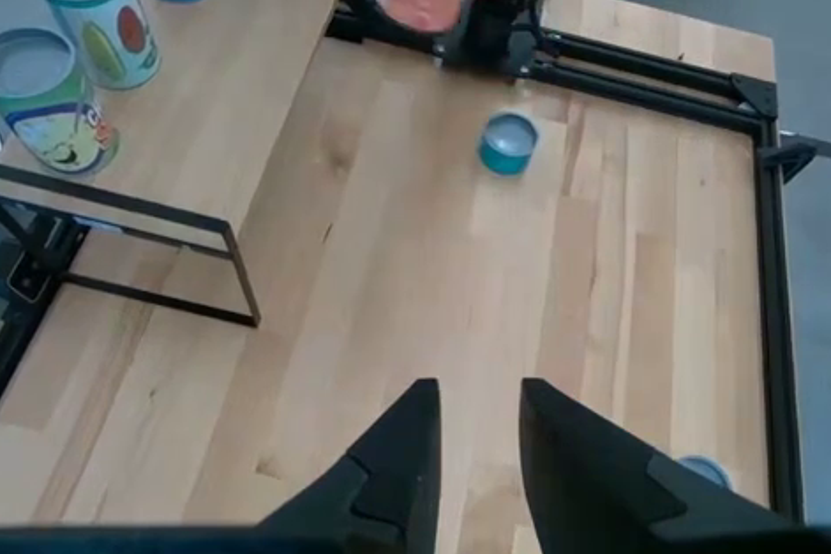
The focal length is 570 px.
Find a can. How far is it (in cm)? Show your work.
Pixel: (27, 73)
Endpoints: (11, 126), (86, 76)
Size in pixels = sqrt((86 - 11)**2 + (126 - 76)**2) = 90 px
Actual size ~ 5.9 cm
Distance = focal length * actual size / size in pixels = 570 * 5.9 / 90 = 37.4 cm
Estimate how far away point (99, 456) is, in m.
0.49
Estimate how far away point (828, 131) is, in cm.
199.0
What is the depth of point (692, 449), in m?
0.56
